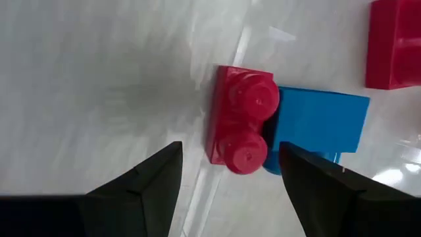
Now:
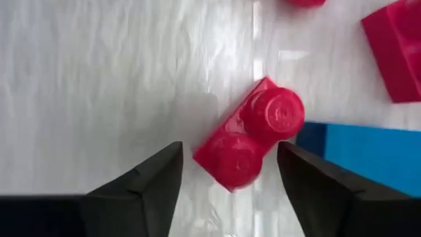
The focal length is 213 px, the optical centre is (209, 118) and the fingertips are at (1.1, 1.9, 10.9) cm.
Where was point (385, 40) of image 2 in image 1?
[384, 29]
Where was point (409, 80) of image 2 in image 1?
[387, 72]
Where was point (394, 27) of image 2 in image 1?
[396, 20]
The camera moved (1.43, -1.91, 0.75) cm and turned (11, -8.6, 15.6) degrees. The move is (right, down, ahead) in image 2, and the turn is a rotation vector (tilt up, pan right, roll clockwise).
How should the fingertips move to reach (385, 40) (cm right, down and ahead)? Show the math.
In image 1: (384, 29)
Lens distortion: small
Without the rotation = (384, 29) rotated by (-11, 8.6, -15.6) degrees = (398, 16)
Shift in y = 16 - 40 = -24 px
Pixels from centre = 16 - 118 = -102 px
Depth = (focal length · move down - pixels from centre · move ahead) / shift = (213 · (-1.91) - (-102) · 0.75) / (-24) = (-406.83 - (-76.5)) / (-24) = -330.33 / (-24) = 13.8 cm
Right of the camera ≈ 11.6 cm
Down from the camera ≈ -5.1 cm
From the fingertips = (right, down, depth) - fingertips = (11.6, -5.1, 13.8) - (1.1, 1.9, 10.9) = (10.5, -7.0, 2.9) cm
Would closing now pinch that exact spot? no
